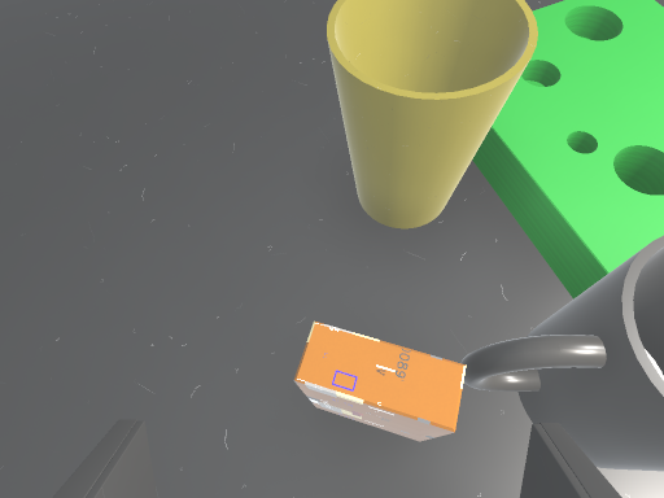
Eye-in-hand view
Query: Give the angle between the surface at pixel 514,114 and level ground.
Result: 0 degrees
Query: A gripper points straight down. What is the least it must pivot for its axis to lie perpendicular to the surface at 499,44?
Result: 84 degrees
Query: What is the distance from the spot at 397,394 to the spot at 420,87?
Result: 16.0 centimeters
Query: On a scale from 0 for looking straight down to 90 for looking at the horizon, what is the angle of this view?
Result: 27 degrees
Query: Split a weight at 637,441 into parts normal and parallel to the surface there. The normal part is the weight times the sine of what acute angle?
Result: 0 degrees
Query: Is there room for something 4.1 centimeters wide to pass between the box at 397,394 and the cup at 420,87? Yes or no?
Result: yes
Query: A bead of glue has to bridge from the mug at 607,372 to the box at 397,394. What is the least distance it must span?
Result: 0.6 centimeters
